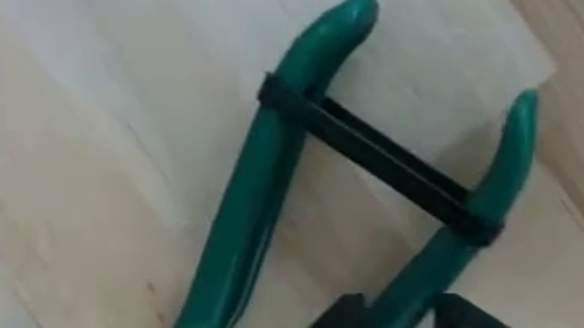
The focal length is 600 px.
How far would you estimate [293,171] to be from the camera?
0.377 ft

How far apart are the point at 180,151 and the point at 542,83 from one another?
7.6 centimetres

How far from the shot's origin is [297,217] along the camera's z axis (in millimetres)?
128

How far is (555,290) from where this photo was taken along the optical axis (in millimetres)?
113

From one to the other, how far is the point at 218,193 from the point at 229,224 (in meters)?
0.020

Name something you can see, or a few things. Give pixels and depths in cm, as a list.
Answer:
- green-handled pruners (244, 213): 11.3 cm

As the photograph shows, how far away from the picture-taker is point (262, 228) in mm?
114

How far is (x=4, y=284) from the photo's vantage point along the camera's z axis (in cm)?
15.2

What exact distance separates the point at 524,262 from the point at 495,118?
2.9 centimetres

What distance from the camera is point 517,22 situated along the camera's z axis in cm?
11.1

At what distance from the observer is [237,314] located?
121 mm

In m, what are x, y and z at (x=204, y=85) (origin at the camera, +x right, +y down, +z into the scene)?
(-0.018, -0.016, 0.131)

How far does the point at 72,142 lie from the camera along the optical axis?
14.2 centimetres

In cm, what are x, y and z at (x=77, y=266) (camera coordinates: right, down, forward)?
(-5.0, 2.5, 14.5)

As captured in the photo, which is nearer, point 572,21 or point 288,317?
point 572,21

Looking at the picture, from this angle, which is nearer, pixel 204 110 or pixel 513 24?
pixel 513 24

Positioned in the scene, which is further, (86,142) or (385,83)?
(86,142)

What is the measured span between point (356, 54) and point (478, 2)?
0.083 feet
